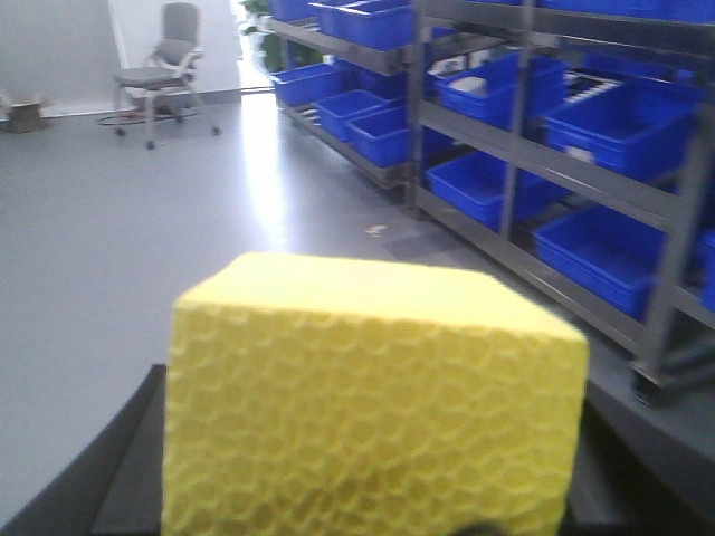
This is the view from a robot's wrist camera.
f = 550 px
Find the distance between the yellow foam block seen at (374,381) and the camera.
0.08 metres or so.
Find any steel racks and give the pixel.
(514,190)
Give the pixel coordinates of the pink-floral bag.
The camera can't see the pink-floral bag from here.
